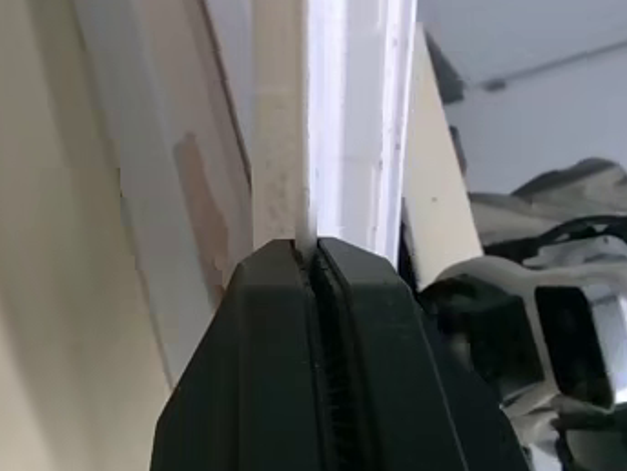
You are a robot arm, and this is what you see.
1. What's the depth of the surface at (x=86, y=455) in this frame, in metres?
It's 0.185 metres away.
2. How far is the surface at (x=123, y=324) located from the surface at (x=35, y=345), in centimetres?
I'd say 3.5 centimetres.
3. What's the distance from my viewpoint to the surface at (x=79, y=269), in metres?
It's roughly 0.197 metres from the lens.
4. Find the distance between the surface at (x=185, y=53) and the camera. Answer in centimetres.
Roughly 27.3 centimetres.
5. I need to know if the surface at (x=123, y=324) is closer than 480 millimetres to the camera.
Yes.
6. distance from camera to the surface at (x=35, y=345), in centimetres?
Close to 17.6 centimetres.
